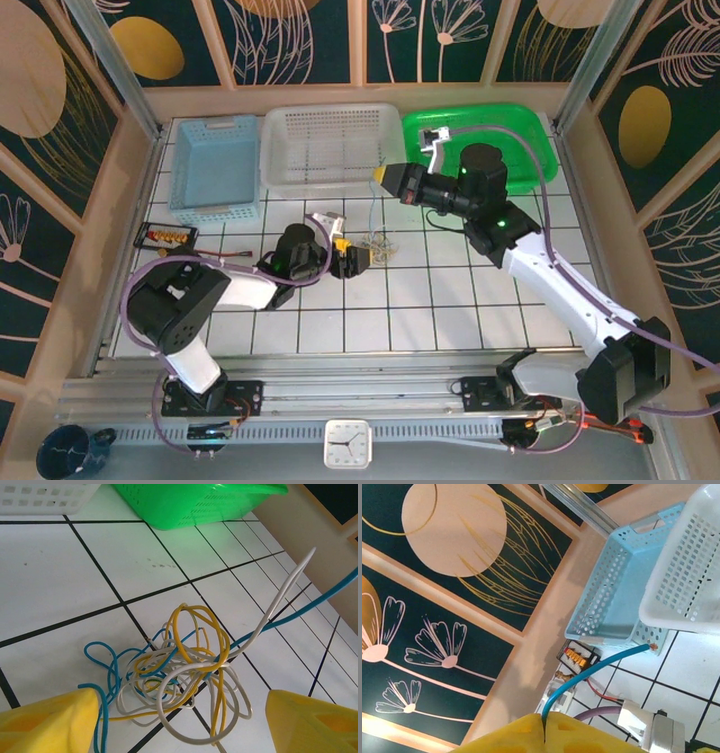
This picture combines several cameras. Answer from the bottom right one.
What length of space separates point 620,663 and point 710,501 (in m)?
0.319

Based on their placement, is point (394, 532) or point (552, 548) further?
point (552, 548)

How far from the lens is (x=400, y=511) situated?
640 millimetres

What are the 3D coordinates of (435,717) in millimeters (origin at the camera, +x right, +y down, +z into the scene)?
(-273, 255, 706)

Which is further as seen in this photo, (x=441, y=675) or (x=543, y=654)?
(x=543, y=654)

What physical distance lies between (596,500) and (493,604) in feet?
1.334

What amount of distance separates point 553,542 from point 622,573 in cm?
22.0

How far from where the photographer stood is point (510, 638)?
0.770 meters

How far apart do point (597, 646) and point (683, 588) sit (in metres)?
0.231

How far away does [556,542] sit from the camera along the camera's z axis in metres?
0.803

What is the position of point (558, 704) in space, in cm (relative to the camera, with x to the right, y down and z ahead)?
(3.8, 19.5, 62.5)

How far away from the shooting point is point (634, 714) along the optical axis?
0.245 metres

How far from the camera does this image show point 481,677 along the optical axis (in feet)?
2.448

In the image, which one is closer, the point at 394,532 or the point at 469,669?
the point at 394,532

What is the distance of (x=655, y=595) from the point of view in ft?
1.421

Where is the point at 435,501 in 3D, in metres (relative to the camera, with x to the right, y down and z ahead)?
(-0.252, -0.279, 0.668)

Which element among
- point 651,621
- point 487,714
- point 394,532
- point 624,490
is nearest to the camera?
point 651,621

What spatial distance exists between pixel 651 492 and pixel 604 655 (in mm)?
391

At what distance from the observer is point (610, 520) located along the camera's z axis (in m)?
0.823

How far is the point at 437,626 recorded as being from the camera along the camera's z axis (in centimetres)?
69.2

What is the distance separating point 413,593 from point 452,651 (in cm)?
17.0

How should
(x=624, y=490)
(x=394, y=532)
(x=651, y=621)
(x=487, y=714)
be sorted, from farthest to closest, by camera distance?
(x=487, y=714), (x=624, y=490), (x=394, y=532), (x=651, y=621)

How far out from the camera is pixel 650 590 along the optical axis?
43.7 centimetres
